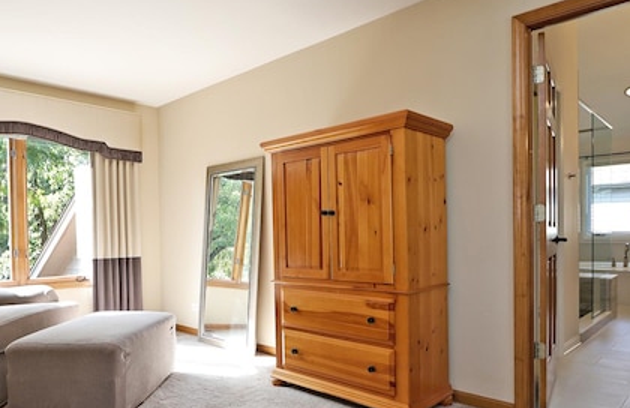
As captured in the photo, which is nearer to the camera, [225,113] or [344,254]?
[344,254]

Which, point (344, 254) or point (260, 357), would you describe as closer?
point (344, 254)

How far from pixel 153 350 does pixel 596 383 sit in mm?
2809

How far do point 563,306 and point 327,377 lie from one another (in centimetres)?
204

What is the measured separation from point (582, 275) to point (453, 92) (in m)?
2.83

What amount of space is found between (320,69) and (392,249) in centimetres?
167

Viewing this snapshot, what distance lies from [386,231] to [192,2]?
1.79 meters

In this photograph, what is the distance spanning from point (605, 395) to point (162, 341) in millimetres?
2744

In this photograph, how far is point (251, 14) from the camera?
3.01 m

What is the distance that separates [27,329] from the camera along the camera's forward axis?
9.10ft

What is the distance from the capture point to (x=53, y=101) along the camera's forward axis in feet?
13.7

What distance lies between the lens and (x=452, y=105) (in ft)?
9.11

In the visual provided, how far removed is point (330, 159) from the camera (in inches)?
107

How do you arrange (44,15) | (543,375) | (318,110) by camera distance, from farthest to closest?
(318,110), (44,15), (543,375)

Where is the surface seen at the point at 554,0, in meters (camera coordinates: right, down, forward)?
(1.18, -1.00, 2.45)

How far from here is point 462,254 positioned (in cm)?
269

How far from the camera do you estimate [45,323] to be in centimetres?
297

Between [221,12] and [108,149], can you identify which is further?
[108,149]

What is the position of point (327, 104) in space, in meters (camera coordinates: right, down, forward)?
(0.08, -0.72, 3.43)

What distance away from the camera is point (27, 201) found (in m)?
4.12

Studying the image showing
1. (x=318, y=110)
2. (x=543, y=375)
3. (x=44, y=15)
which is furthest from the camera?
(x=318, y=110)

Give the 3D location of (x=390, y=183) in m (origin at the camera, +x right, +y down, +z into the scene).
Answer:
(0.39, -0.10, 2.43)

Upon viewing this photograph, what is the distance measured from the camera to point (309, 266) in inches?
110
